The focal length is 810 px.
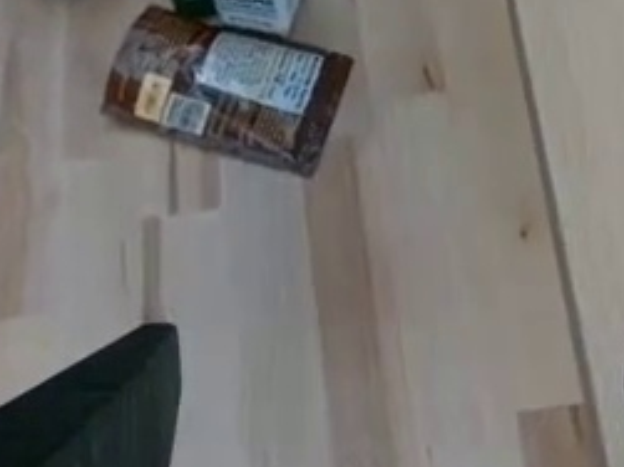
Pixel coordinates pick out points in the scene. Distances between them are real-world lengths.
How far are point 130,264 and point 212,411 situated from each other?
0.09 m

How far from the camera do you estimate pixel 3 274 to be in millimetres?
422

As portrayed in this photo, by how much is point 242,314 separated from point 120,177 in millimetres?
105

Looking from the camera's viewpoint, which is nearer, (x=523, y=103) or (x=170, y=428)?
(x=170, y=428)

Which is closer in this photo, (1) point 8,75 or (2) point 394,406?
(2) point 394,406

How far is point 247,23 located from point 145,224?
0.425 ft

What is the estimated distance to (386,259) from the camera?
0.41 metres

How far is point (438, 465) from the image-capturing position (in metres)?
0.37

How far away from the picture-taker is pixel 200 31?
1.500 feet

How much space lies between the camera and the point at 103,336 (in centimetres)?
40.5

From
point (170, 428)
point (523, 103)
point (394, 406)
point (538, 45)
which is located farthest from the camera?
point (523, 103)

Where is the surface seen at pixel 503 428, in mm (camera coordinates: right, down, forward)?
(89, 91, 373)

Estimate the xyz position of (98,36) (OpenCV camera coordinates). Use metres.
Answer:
(-0.127, -0.118, 0.481)

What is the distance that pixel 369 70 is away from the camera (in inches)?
18.05

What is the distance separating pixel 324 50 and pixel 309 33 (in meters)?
0.02

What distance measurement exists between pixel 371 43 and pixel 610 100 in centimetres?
21.4

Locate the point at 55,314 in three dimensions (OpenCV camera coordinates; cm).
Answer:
(-12.9, 4.1, 41.2)

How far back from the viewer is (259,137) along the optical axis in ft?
1.44

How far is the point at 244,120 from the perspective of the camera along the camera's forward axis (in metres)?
0.44

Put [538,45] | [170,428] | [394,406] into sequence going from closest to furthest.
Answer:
[170,428], [538,45], [394,406]

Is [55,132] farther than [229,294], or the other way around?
[55,132]

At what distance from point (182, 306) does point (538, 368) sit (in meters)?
0.18

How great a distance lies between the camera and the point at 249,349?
1.304ft
